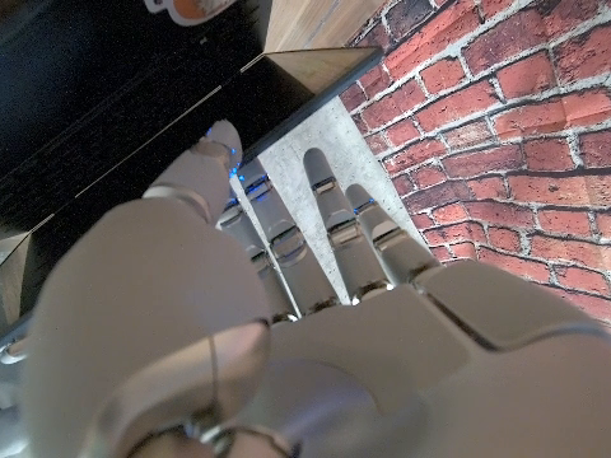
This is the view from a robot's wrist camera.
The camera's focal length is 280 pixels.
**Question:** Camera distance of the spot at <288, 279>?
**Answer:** About 12.6 cm.

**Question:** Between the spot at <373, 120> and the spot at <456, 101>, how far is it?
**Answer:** My estimate is 22.1 cm.

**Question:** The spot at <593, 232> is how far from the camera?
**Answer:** The depth is 56.1 cm.

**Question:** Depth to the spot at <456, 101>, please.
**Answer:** 63.6 cm from the camera.

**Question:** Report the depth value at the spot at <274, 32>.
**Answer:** Estimated at 29.4 cm.

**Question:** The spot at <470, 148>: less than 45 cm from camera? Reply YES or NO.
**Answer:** NO.

